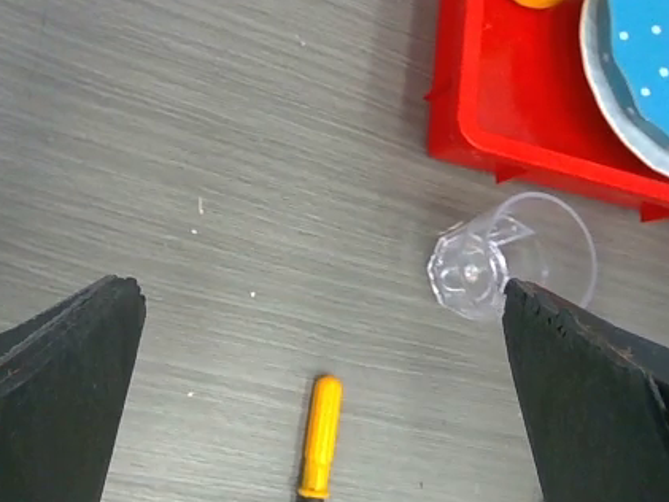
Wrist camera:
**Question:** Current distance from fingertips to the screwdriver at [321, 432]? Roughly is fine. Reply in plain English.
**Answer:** The screwdriver at [321, 432] lies roughly 27 cm from the fingertips.

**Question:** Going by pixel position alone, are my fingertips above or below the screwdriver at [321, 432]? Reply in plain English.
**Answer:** In the picture, the fingertips are above the screwdriver at [321, 432].

